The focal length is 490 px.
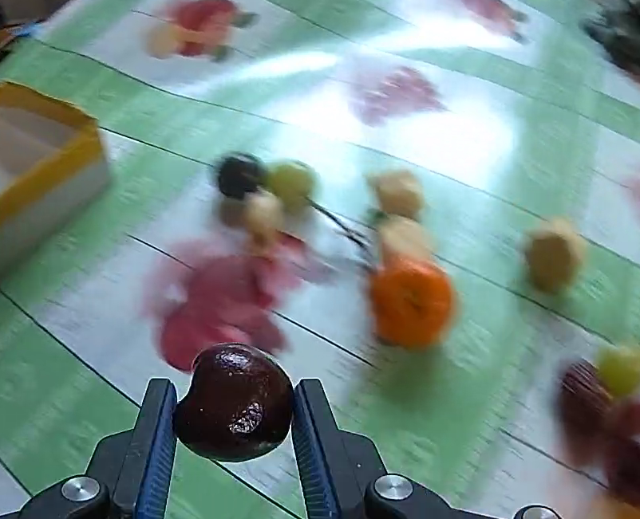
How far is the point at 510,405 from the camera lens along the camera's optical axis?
18.5 cm

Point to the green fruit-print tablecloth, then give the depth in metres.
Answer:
(421,88), 0.342 metres

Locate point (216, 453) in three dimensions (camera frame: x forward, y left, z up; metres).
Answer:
(0.107, 0.023, -0.045)

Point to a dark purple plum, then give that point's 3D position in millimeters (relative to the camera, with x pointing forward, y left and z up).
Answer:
(235, 403), at (107, 18, -32)

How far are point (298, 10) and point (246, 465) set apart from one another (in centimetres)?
37.7

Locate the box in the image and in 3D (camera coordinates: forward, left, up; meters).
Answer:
(14, 151), at (0.299, 0.216, 0.081)

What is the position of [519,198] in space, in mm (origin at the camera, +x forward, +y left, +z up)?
(265, -116, 35)

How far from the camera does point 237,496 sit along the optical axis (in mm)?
160

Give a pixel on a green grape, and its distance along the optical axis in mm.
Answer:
[291, 179], 244 mm

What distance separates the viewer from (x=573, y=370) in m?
0.179

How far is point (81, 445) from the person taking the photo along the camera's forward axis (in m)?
0.168

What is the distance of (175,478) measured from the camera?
163mm

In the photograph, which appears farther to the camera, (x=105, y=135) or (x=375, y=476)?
(x=105, y=135)

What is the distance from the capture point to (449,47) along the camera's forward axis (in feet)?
1.282

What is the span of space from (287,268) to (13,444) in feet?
0.484

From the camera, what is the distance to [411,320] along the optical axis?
18.5cm

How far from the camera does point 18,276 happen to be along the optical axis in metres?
0.227

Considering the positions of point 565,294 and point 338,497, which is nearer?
point 338,497

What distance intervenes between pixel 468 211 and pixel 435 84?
137mm

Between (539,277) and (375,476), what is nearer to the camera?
(375,476)

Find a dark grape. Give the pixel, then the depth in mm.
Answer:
(239, 175), 252 mm

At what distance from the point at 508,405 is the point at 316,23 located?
0.346m
